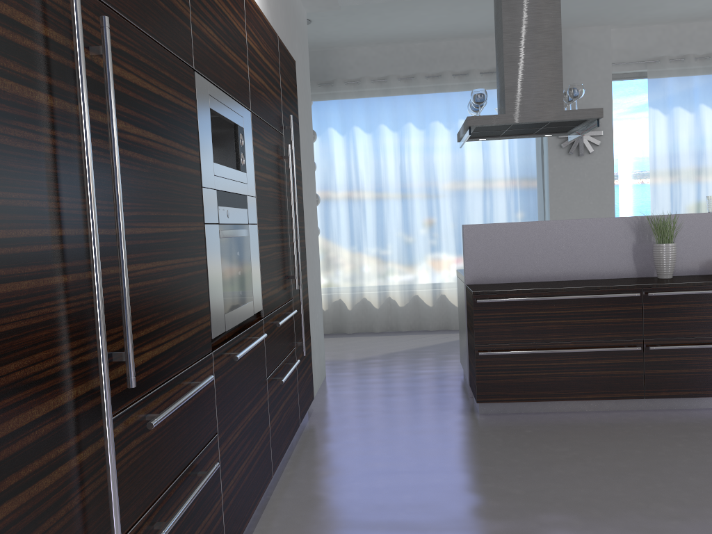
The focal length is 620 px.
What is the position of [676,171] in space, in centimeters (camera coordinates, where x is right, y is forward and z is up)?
(377, 725, 112)

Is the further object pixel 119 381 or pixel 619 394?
pixel 619 394

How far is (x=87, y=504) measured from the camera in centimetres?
134

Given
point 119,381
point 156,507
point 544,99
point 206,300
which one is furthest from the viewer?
point 544,99

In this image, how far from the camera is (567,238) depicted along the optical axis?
4514mm

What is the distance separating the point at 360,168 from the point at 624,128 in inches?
127

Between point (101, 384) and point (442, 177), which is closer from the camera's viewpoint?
point (101, 384)

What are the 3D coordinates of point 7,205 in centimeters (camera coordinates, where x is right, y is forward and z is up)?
(-63, 111, 11)

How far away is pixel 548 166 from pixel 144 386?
21.3ft

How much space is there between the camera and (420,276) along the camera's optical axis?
758 cm

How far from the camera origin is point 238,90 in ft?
9.02

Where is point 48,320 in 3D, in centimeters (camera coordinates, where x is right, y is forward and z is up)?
(-61, 122, -11)

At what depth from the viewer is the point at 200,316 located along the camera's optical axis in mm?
2111

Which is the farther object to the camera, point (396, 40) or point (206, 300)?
point (396, 40)

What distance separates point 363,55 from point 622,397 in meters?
5.13

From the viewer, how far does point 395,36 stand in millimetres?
7137

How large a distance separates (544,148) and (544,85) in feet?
10.00

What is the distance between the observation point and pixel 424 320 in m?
7.59

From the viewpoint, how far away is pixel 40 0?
1.24 meters

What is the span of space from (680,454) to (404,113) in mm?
5152

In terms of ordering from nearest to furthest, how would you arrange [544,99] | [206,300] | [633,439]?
1. [206,300]
2. [633,439]
3. [544,99]

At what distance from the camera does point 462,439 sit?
3763 mm

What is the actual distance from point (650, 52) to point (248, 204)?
249 inches
